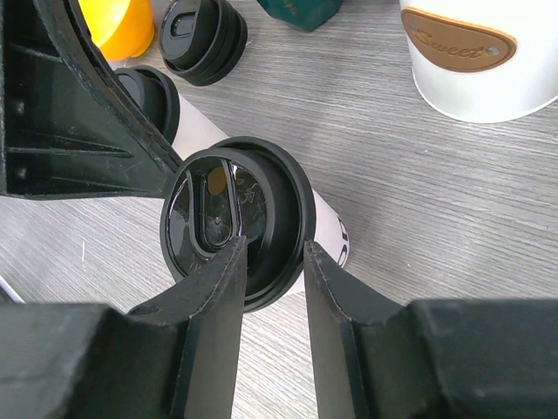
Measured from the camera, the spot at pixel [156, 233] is 35 cm away.
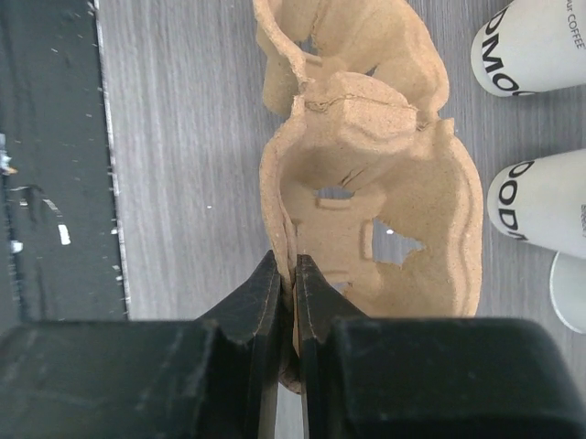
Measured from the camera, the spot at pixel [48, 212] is 22 cm away.
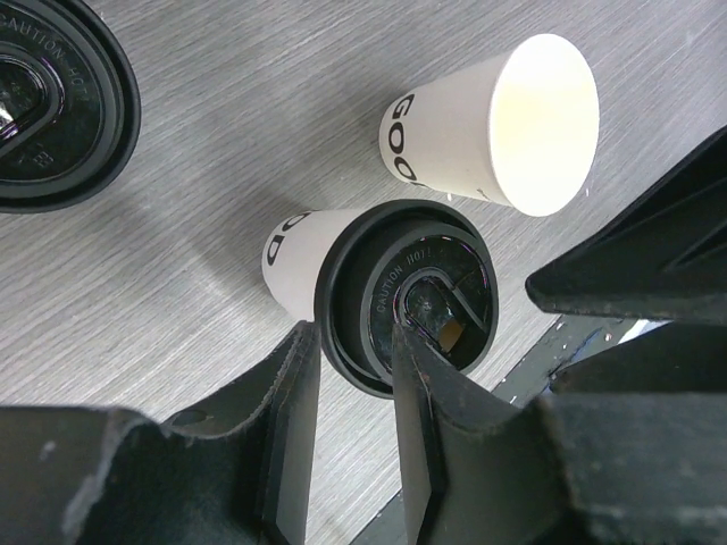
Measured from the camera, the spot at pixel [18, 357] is 21 cm away.
